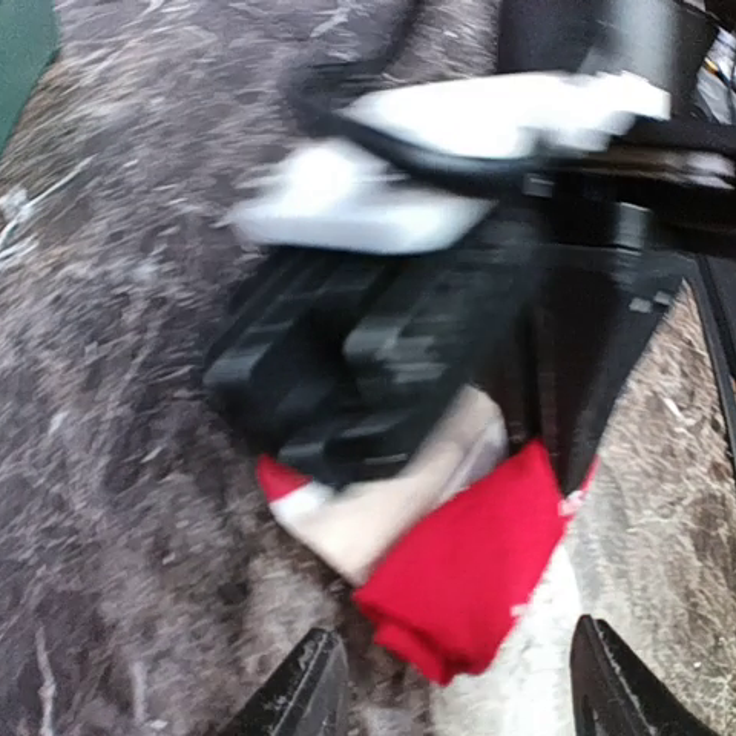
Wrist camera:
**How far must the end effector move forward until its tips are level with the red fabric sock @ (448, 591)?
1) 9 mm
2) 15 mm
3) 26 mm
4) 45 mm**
3

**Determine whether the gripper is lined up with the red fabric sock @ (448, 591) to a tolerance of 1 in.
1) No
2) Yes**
2

